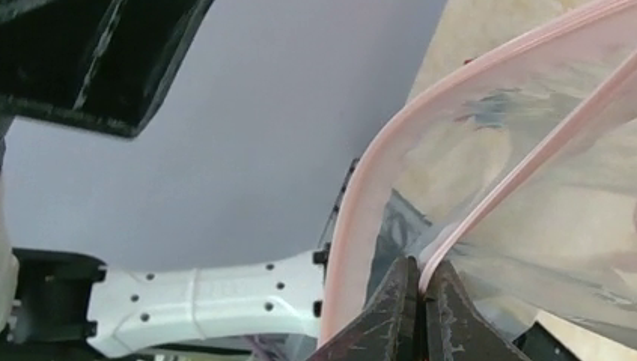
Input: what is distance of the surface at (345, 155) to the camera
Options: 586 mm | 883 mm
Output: 883 mm
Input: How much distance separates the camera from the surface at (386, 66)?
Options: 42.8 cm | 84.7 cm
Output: 84.7 cm
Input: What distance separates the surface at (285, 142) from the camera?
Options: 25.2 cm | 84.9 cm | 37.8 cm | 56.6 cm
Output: 84.9 cm
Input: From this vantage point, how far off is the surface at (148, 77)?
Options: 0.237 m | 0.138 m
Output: 0.237 m
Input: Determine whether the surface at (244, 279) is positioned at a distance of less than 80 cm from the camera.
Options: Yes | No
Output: Yes
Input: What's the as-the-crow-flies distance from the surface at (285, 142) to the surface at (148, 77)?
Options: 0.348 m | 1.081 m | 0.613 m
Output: 0.613 m
